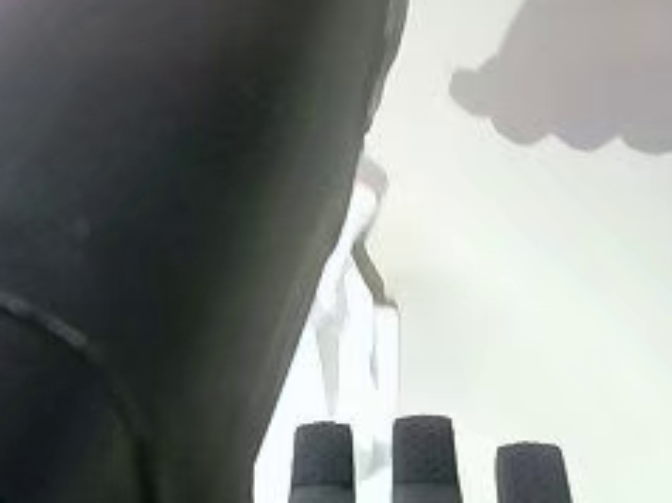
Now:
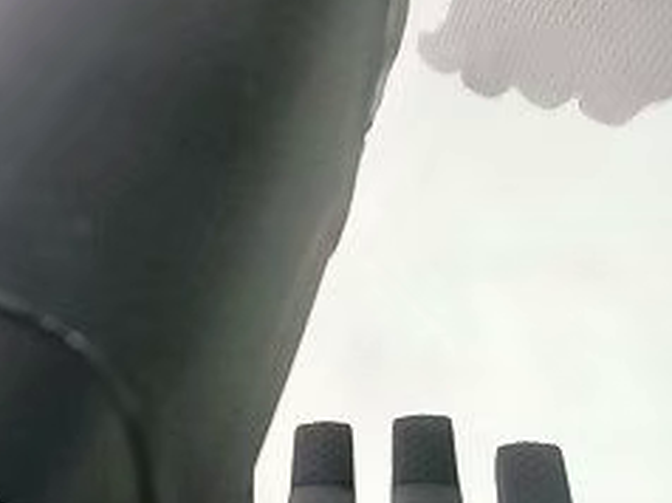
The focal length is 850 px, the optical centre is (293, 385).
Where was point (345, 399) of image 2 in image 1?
hidden
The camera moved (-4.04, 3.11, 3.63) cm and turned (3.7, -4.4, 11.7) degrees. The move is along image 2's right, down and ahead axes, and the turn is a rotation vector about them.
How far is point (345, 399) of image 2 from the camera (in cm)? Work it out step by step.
In image 1: hidden, so can't triangulate
Depth by eye: about 47.2 cm
